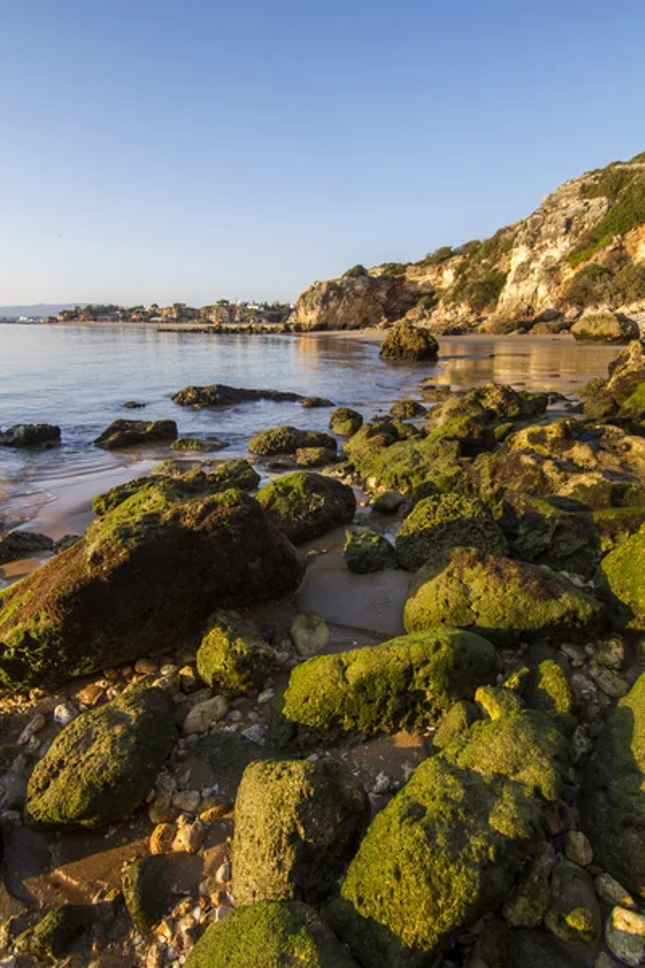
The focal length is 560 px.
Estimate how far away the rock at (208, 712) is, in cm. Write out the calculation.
Endpoints: (183, 733), (225, 698)
Physical size ≈ 37.0 cm
Size in the image = sqrt((225 - 183)^2 + (733 - 698)^2) = 55 px
Distance = focal length * physical size / size in the image = 560 * 37.0 / 55 = 376.7 cm
